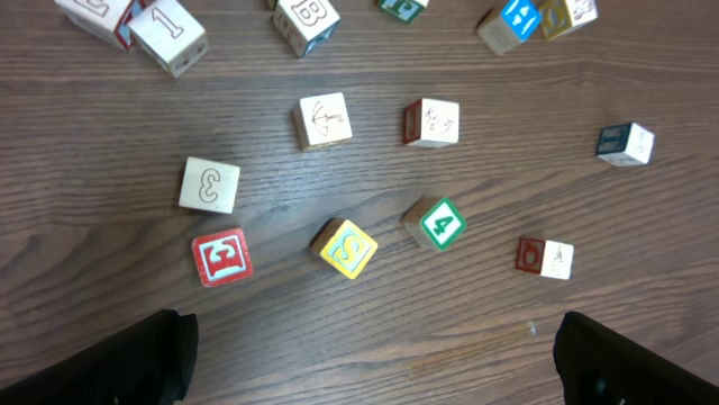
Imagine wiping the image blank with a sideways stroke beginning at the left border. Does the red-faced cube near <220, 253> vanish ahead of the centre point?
yes

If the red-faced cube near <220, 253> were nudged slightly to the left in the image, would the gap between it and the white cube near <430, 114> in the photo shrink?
no

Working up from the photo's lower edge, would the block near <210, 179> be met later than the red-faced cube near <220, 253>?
yes

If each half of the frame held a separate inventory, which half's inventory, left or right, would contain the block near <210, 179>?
left

